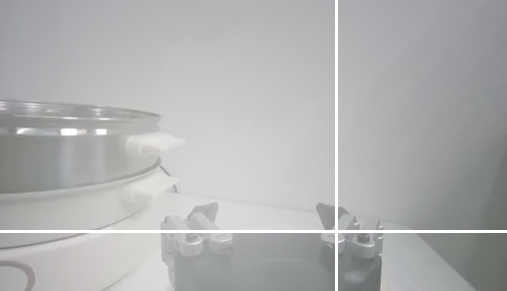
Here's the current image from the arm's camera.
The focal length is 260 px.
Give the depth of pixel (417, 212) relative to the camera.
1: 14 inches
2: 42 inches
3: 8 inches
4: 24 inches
4

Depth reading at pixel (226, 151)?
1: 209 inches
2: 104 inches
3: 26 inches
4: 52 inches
3

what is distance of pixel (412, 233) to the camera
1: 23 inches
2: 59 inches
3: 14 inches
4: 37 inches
1

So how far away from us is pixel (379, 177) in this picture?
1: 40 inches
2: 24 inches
2

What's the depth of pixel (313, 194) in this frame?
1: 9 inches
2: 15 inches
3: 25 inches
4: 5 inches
3

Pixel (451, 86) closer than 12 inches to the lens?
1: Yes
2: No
2

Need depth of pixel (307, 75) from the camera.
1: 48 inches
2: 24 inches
2

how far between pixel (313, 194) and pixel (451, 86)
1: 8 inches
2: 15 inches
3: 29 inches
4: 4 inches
2

